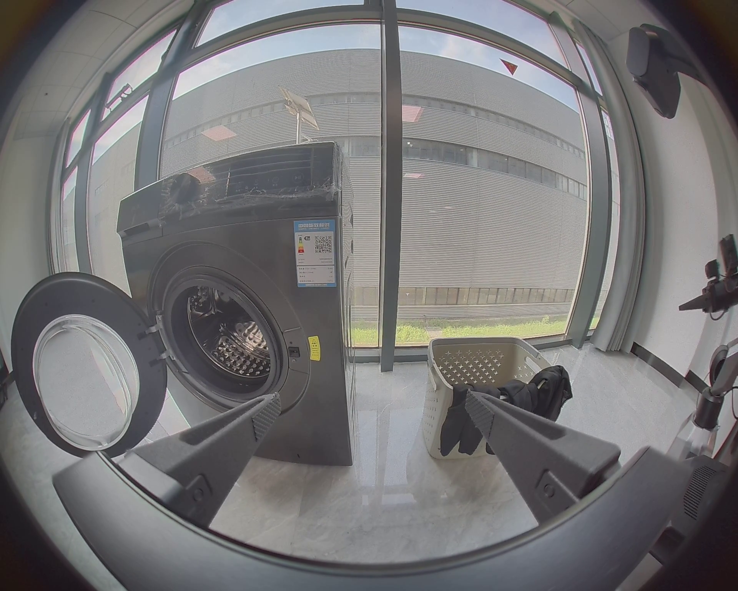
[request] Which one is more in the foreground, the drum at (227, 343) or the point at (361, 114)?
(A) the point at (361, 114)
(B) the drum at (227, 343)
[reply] B
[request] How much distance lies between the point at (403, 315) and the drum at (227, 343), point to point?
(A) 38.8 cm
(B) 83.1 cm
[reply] B
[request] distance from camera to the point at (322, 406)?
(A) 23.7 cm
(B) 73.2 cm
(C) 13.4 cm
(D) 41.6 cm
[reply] D
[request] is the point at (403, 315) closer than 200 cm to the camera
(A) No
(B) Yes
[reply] B
